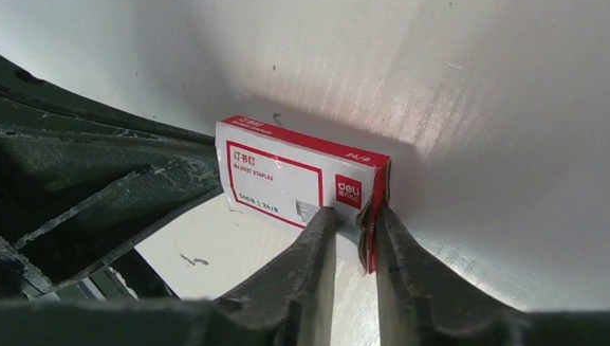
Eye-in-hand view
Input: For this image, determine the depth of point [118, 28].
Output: In camera coordinates, point [118, 28] has a depth of 0.224 meters.
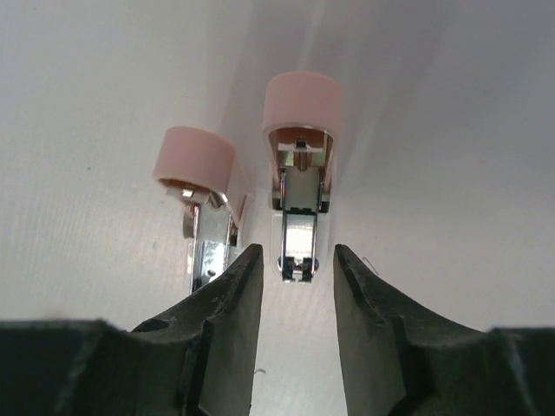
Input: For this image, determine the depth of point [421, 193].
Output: In camera coordinates, point [421, 193] has a depth of 0.169 meters.
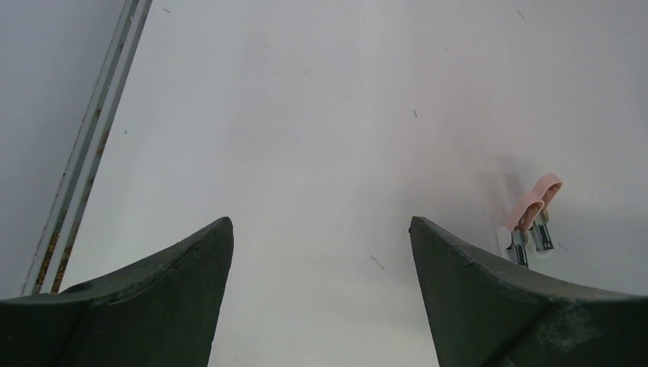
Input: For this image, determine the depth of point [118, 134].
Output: In camera coordinates, point [118, 134] has a depth of 0.414 meters.
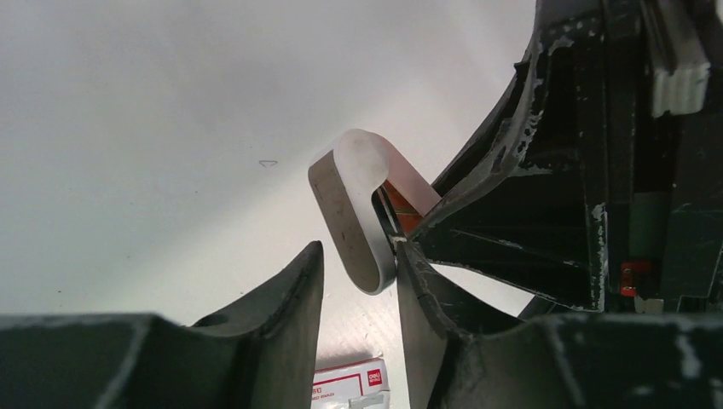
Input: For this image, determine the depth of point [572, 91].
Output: In camera coordinates, point [572, 91] has a depth of 0.083 meters.
